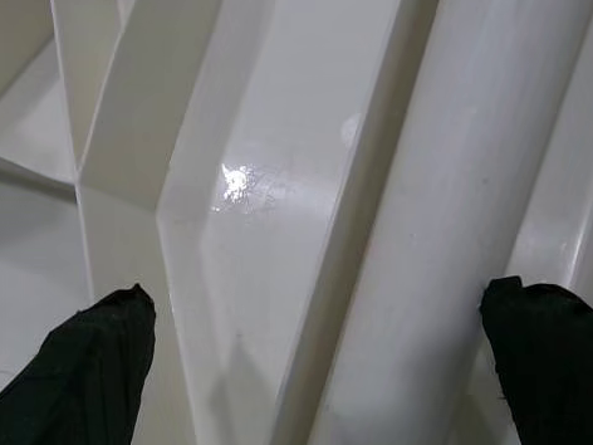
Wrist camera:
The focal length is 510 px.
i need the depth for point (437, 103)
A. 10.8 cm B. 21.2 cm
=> A
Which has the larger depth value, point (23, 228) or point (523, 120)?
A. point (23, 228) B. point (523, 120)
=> A
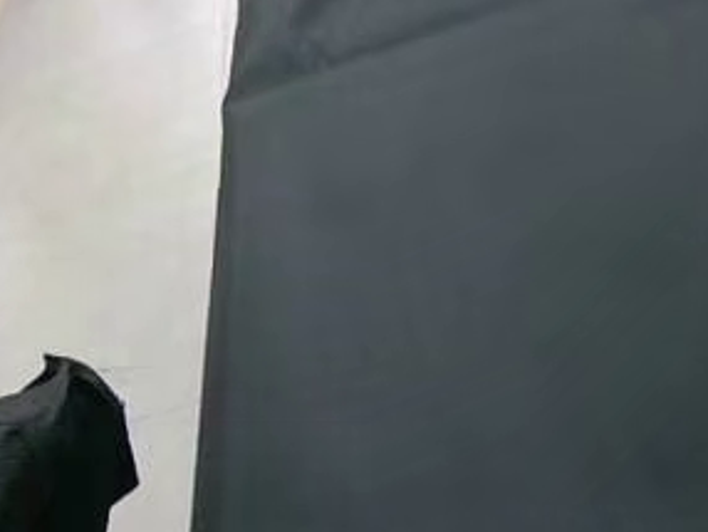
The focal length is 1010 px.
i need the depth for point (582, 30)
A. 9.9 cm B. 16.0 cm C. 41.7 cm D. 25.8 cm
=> D
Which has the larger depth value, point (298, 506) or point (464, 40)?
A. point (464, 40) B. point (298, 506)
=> A
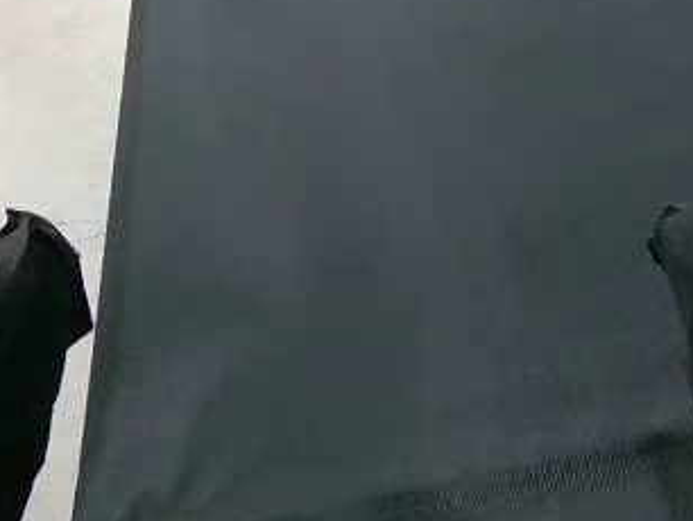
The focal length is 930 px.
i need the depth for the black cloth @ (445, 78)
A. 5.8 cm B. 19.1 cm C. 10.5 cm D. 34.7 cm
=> B
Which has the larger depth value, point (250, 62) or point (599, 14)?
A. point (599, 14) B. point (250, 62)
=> B
